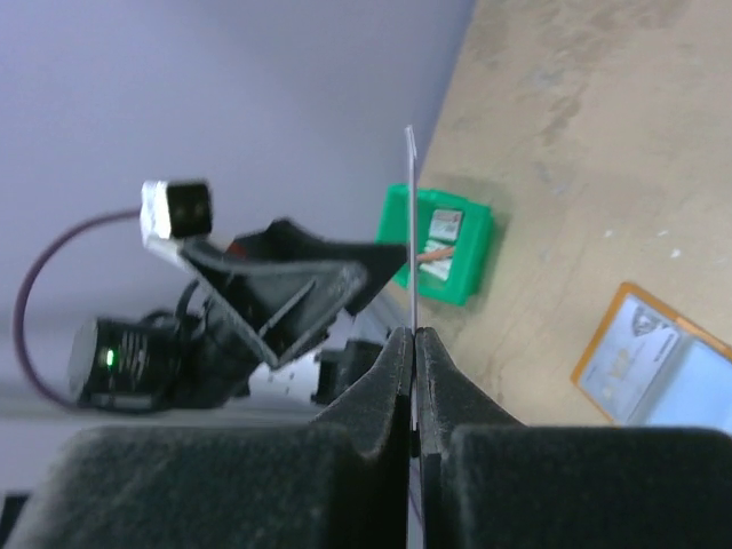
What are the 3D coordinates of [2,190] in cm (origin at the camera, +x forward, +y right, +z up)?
(69.6, -46.9, 10.9)

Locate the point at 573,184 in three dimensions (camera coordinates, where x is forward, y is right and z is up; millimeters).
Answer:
(473, 205, 89)

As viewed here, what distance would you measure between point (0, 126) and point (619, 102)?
72.6cm

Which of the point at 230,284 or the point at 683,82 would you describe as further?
the point at 683,82

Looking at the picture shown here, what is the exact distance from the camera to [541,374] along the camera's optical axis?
1.544ft

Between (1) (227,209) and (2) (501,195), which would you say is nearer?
(2) (501,195)

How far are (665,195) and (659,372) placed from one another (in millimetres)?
142

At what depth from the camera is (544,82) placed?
21.26 inches

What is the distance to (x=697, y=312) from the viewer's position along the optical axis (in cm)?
33.5

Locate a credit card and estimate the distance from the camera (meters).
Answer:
(446,223), 0.656 meters

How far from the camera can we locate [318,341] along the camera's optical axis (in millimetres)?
355

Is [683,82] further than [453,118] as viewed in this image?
No

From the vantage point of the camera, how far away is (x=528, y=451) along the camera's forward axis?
3.1 centimetres

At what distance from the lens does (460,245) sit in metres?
0.57

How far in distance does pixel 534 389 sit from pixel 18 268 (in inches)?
27.72

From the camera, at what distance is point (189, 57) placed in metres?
0.70

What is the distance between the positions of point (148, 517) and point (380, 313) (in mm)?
819

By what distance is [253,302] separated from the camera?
326 mm
